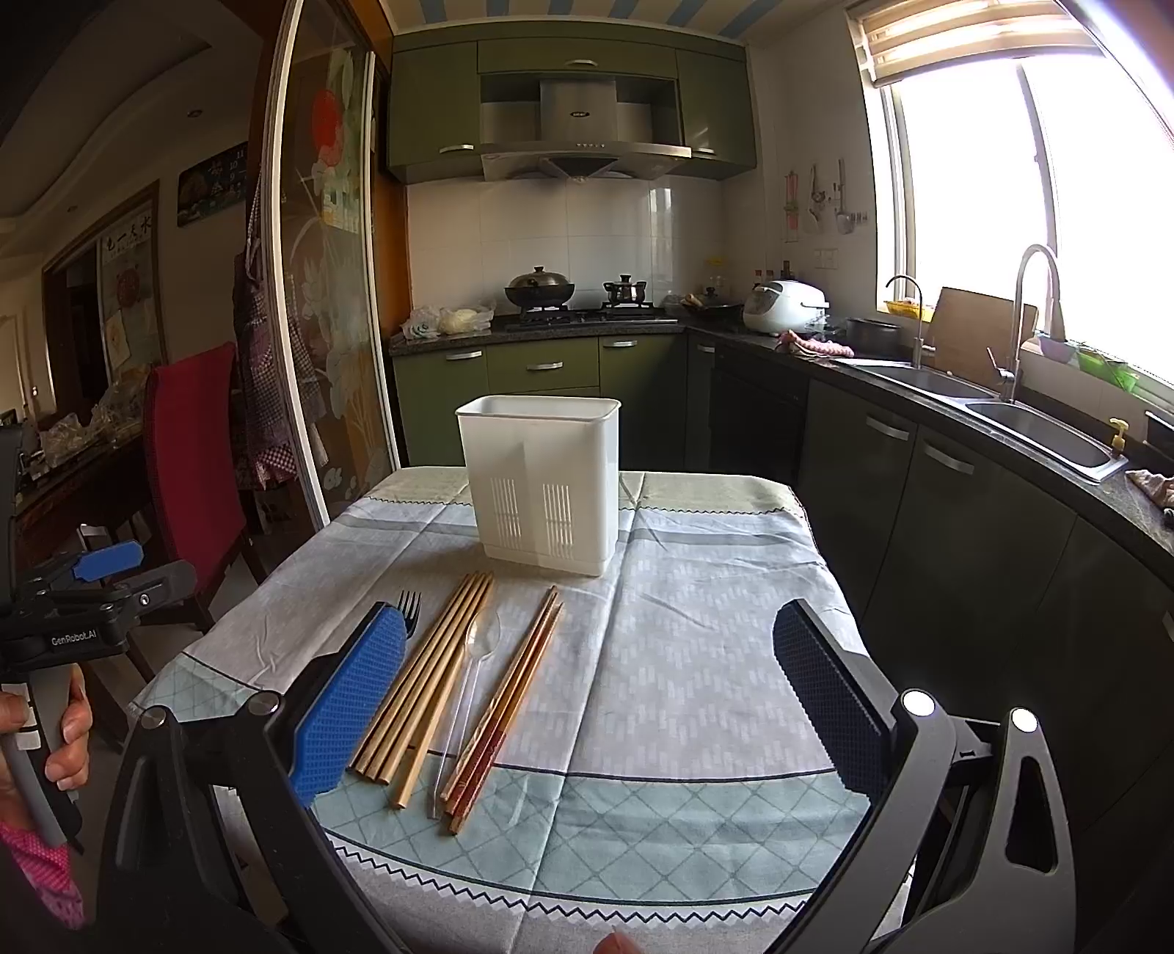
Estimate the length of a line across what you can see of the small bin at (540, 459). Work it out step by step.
Physical span ≈ 16.6 cm
Edges: (536, 564), (538, 395)
Span in pixels = sqrt((538 - 536)^2 + (564 - 395)^2) = 169 px
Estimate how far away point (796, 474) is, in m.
1.21
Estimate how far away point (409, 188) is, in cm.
186.5
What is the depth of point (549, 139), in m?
1.63
